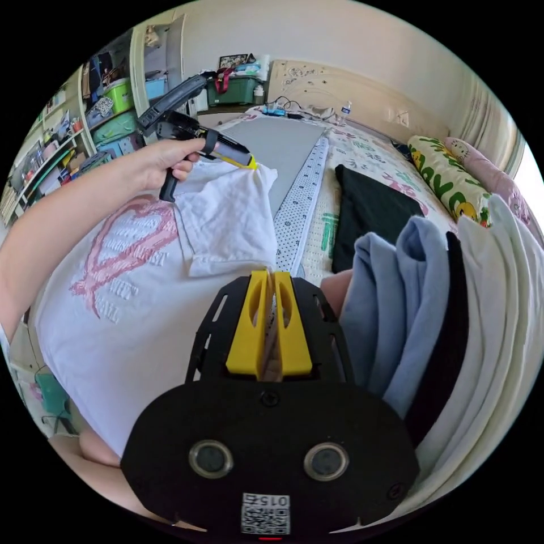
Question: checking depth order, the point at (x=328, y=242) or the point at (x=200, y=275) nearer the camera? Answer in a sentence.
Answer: The point at (x=200, y=275) is in front.

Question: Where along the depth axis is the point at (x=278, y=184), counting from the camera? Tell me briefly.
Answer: Looks like 53 centimeters.

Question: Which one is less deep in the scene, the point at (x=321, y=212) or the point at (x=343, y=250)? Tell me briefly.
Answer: Going with the point at (x=343, y=250).

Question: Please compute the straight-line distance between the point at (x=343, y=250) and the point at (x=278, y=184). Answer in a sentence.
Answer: It comes to 34 centimeters.

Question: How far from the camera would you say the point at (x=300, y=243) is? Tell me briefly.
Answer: Maybe 41 centimeters.

